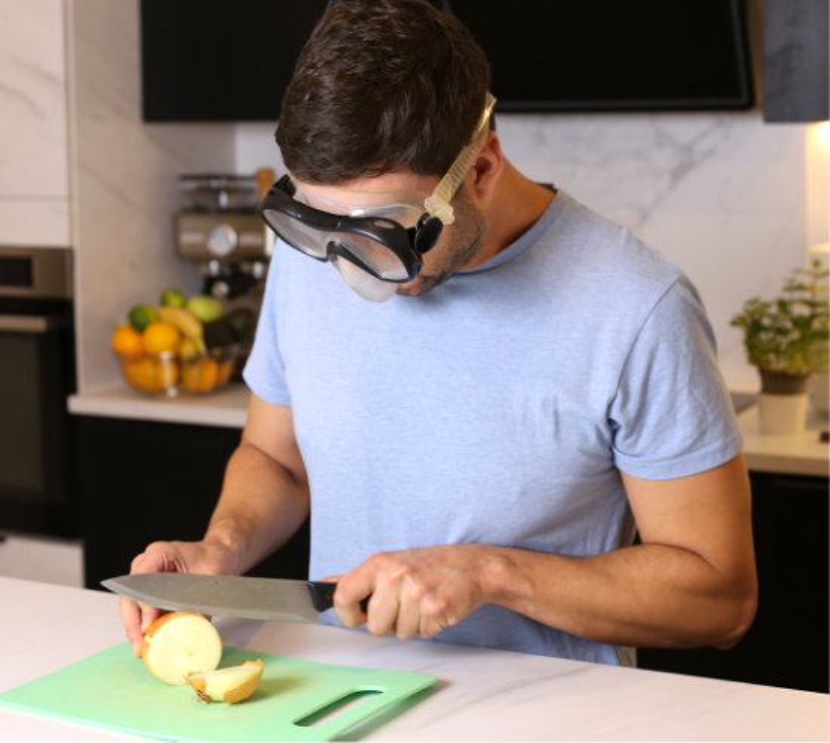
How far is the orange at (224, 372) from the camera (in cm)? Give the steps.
Opposite edges: (226, 360), (225, 384)
Physical size ≈ 5.5 cm
Size in the image = √((226 - 225)² + (384 - 360)²) = 24 px
Focal length ≈ 1040 px
Distance from the camera = focal length · physical size / size in the image = 1040 · 5.5 / 24 = 238.3 cm
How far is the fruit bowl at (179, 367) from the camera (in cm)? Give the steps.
Opposite edges: (124, 375), (234, 364)
Physical size ≈ 24.4 cm
Size in the image = √((234 - 124)² + (375 - 364)²) = 111 px
Distance from the camera = focal length · physical size / size in the image = 1040 · 24.4 / 111 = 228.6 cm
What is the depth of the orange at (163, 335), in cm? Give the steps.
Opposite edges: (142, 337), (180, 337)
Physical size ≈ 8.3 cm
Size in the image = 180 - 142 = 38 px
Distance from the camera = focal length · physical size / size in the image = 1040 · 8.3 / 38 = 227.2 cm
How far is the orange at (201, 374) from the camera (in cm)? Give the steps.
Opposite edges: (199, 356), (199, 392)
Physical size ≈ 7.9 cm
Size in the image = 392 - 356 = 36 px
Distance from the camera = focal length · physical size / size in the image = 1040 · 7.9 / 36 = 228.2 cm
